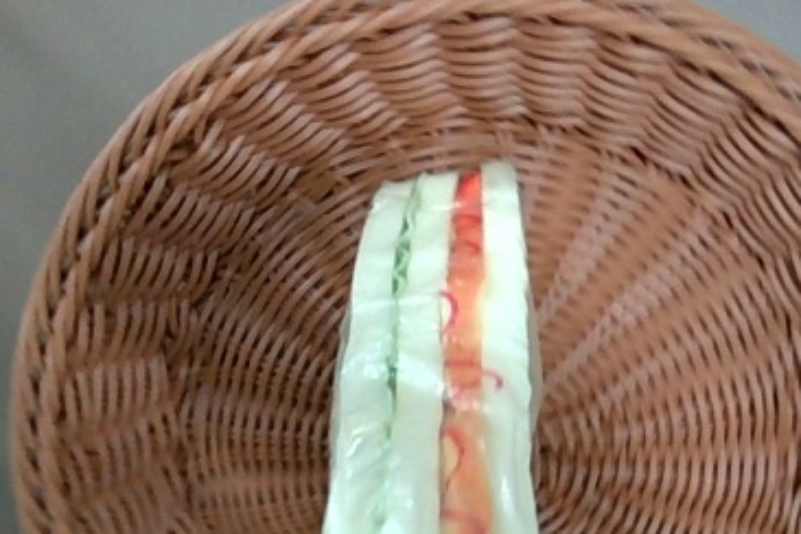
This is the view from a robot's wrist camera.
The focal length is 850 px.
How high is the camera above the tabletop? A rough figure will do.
12 in
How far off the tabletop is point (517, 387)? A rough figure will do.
3 in
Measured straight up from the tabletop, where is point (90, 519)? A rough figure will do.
2 in
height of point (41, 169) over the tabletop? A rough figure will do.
0 in
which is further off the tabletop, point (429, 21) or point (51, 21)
point (429, 21)
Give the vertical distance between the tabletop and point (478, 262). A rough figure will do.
2 in
